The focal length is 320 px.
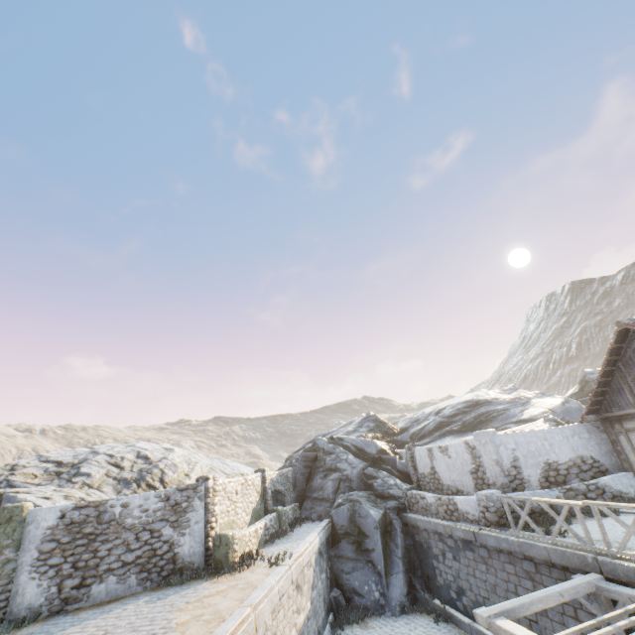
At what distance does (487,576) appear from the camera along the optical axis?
11023mm

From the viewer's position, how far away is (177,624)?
7633mm

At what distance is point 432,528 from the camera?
1404 centimetres

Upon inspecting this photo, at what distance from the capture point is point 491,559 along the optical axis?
1095 cm

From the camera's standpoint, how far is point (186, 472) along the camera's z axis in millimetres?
20953

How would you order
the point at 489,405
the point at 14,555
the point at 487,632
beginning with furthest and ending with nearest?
1. the point at 489,405
2. the point at 487,632
3. the point at 14,555

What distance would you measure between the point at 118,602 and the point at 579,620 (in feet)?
42.7

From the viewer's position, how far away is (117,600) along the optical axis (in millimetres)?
10070

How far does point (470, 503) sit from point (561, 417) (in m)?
14.9

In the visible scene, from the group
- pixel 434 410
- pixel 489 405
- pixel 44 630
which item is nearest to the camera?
pixel 44 630

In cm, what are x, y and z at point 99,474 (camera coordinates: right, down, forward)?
(-1214, 877, 1770)

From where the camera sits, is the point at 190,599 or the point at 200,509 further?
the point at 200,509

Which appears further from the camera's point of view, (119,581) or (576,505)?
(119,581)

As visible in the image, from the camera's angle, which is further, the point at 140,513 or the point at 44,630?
the point at 140,513

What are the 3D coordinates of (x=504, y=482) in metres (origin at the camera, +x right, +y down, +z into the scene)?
(7.05, 6.23, 11.97)

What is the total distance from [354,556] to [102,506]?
37.7ft

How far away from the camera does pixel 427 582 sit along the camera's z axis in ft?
46.8

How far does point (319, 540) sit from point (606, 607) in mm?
10529

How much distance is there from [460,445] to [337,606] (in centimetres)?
917

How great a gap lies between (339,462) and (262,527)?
21.2 feet

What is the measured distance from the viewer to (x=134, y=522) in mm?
11359

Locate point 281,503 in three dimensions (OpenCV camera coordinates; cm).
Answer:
(-220, 1130, 1928)

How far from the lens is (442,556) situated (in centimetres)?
1349
